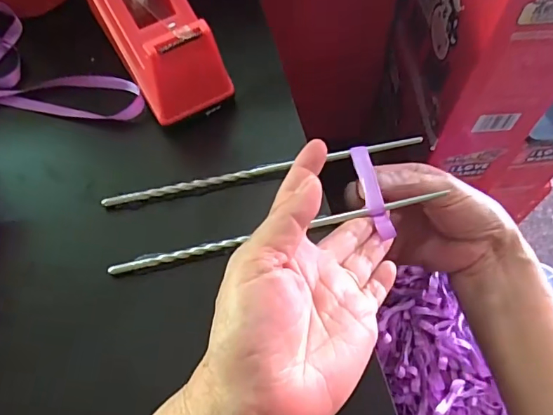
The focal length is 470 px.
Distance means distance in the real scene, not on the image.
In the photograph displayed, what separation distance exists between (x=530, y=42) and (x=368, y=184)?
0.731ft

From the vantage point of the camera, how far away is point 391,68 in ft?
2.26

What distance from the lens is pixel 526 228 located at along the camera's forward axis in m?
1.15

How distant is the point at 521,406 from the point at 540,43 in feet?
0.98

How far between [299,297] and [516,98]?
37.8 centimetres

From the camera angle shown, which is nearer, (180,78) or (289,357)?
(289,357)

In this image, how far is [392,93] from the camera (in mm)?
689

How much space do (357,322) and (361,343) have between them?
10 millimetres

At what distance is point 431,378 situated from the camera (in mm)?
588

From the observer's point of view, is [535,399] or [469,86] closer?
[535,399]

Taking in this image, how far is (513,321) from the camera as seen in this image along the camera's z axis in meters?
0.32

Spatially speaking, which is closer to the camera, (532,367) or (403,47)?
(532,367)

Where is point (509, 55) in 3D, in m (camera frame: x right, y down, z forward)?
(0.206, -0.135, 0.416)

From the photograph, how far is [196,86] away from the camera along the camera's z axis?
32.9 cm

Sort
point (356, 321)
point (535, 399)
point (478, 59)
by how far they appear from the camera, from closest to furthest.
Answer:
1. point (356, 321)
2. point (535, 399)
3. point (478, 59)

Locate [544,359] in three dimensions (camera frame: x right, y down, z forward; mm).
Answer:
(178, 101, 311)

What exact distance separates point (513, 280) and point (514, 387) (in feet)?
0.24

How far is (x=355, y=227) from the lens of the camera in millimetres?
292

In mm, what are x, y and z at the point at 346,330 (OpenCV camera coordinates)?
(34, 60, 229)

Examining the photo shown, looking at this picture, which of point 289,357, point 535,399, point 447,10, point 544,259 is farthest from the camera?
point 544,259

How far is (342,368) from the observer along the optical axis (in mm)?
218

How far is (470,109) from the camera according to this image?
1.585ft

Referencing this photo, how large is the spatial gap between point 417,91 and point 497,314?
337 millimetres
